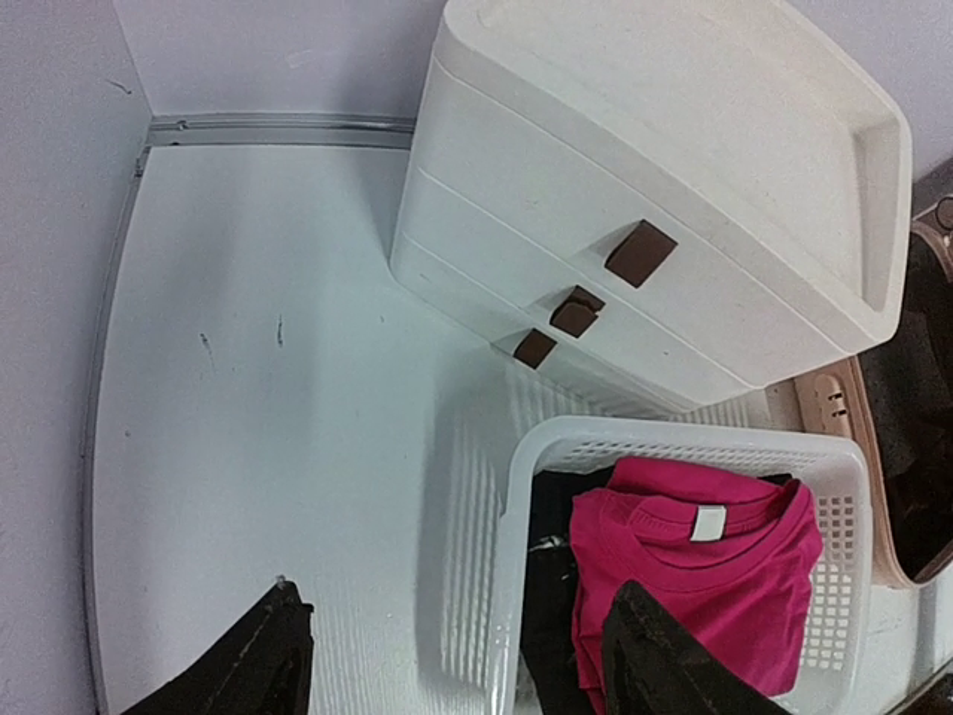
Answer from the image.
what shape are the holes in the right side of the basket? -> the holes are small squares.
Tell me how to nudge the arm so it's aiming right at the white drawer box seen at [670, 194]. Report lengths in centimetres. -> right 8.8 centimeters, then up 6.3 centimeters
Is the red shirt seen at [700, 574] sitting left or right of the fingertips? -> right
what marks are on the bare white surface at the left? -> a few small dark scuffs
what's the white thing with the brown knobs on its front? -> a small set of drawers
